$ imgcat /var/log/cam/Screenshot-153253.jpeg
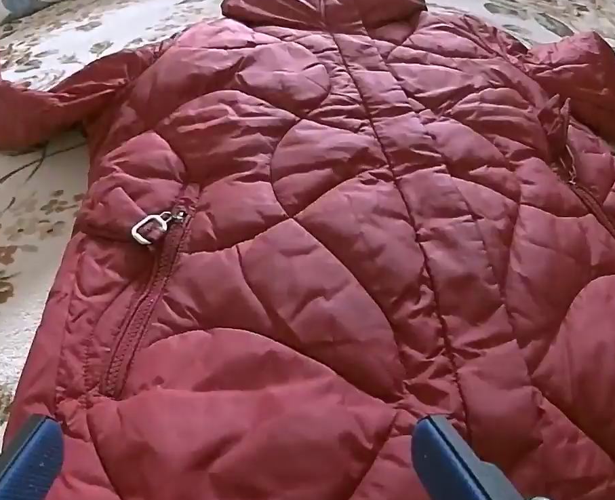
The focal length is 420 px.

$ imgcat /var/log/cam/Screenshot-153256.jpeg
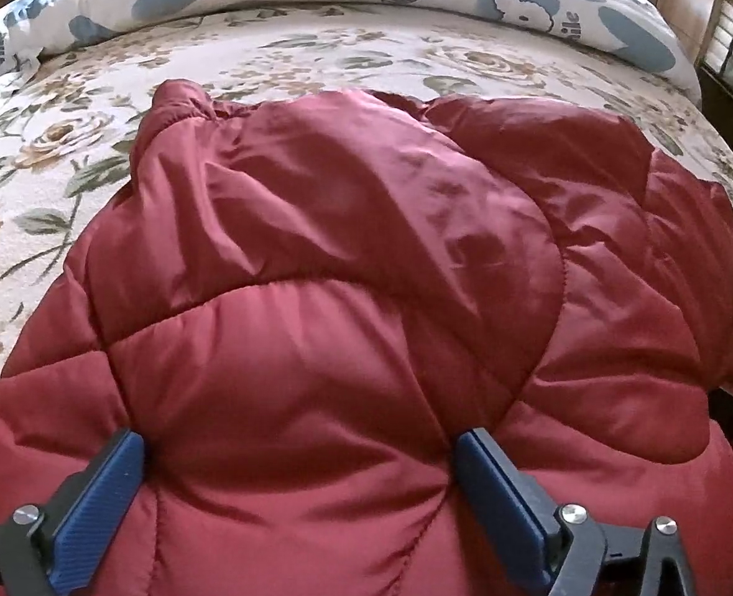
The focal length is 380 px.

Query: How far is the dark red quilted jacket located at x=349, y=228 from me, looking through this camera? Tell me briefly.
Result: It's roughly 12.1cm from the lens.
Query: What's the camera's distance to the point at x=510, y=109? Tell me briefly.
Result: The depth is 17.4cm.
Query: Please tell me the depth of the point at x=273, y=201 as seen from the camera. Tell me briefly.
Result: 12.7cm from the camera.
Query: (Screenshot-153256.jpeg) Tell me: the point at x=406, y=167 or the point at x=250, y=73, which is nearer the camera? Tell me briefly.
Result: The point at x=406, y=167, it seems.
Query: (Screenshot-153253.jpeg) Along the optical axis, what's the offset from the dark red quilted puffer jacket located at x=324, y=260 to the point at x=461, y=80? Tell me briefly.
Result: About 12.5cm further away.
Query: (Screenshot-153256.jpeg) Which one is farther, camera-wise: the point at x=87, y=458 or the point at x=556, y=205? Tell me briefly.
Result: The point at x=556, y=205, it's more distant.
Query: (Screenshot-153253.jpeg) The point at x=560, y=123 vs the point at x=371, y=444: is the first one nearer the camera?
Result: nope
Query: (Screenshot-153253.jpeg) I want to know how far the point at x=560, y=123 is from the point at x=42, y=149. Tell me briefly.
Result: Around 52.6cm.
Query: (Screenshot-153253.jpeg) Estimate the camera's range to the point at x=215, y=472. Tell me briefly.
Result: Roughly 16.3cm from the viewpoint.
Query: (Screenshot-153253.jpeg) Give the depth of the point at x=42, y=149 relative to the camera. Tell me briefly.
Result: That's 39.3cm.
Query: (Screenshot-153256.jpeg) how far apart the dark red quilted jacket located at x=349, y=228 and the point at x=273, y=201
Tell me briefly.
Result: The distance is about 2.9cm.
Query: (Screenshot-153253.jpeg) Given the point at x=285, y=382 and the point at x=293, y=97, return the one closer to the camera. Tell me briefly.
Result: Pretty sure it's the point at x=285, y=382.
